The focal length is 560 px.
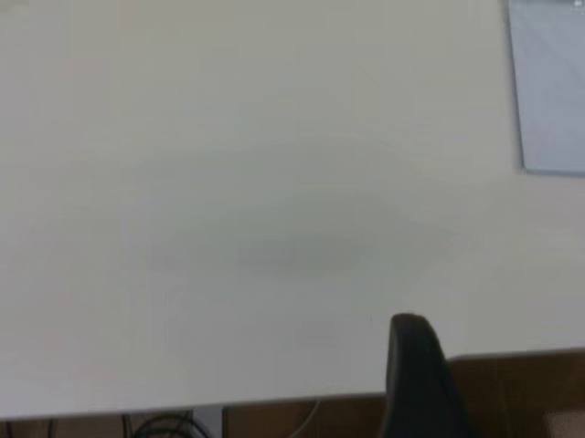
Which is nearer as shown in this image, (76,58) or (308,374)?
(308,374)

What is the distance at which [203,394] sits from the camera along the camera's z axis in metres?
0.446

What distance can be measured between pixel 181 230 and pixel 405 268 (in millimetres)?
203

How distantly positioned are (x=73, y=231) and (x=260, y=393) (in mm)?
225

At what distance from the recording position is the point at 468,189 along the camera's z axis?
1.720ft

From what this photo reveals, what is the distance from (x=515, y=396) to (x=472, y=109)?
818 millimetres

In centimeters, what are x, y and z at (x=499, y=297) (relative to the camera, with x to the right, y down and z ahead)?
(17.1, 6.1, 48.0)

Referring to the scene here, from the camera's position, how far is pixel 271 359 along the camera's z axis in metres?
0.458

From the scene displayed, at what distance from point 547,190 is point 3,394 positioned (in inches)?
19.68

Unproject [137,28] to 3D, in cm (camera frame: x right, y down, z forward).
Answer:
(-17.5, -21.4, 61.2)

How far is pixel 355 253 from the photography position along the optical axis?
49.7 cm

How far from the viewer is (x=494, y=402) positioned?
1.166 m

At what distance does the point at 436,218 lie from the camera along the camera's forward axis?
0.511 metres

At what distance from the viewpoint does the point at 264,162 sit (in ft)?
1.766

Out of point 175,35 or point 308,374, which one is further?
point 175,35

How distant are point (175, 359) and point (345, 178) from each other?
0.737 feet

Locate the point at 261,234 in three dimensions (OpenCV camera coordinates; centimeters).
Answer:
(-3.3, 0.8, 50.6)

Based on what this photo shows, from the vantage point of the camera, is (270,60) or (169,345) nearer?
(169,345)

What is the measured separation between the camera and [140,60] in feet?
1.947

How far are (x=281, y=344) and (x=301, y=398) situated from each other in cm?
4.6

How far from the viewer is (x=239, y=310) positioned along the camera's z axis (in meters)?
0.475
